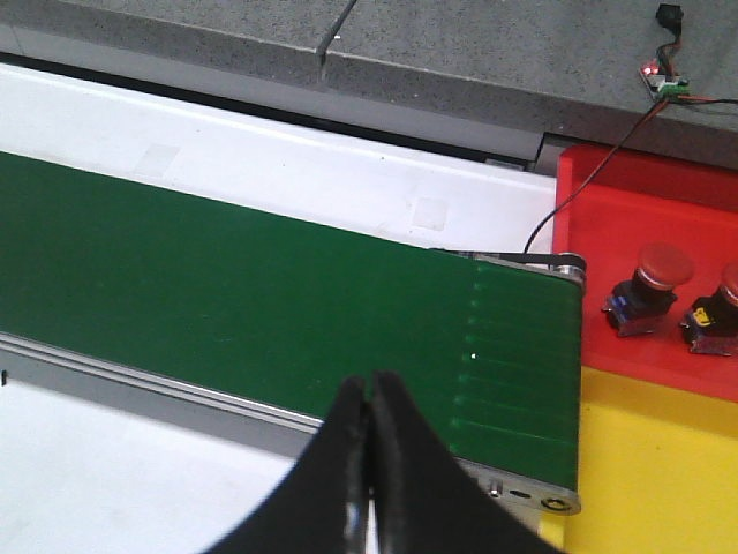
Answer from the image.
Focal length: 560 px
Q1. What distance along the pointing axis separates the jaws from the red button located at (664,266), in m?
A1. Roughly 0.273 m

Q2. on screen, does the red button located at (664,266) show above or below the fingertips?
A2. Above

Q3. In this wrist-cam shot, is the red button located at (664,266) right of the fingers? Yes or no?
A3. Yes

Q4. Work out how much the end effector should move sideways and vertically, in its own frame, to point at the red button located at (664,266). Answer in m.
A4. Right by 0.209 m / down by 0.071 m

